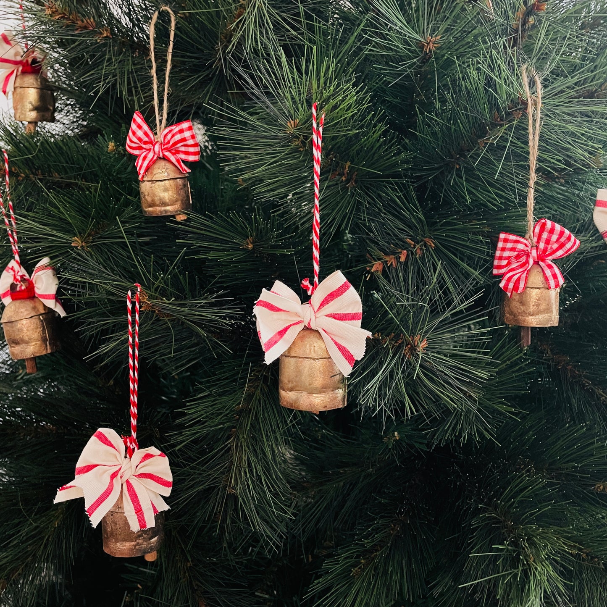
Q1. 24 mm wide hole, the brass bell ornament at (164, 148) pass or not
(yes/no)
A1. No

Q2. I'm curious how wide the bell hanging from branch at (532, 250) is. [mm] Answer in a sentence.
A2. That'd be about 57 mm.

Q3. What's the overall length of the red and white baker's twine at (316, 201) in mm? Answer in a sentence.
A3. My estimate is 123 mm.

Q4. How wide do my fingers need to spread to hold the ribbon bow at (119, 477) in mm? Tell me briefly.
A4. About 71 mm.

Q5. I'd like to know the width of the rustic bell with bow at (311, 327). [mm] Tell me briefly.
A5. Around 75 mm across.

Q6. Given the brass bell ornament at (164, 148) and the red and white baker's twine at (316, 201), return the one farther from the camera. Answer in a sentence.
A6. My answer is the brass bell ornament.

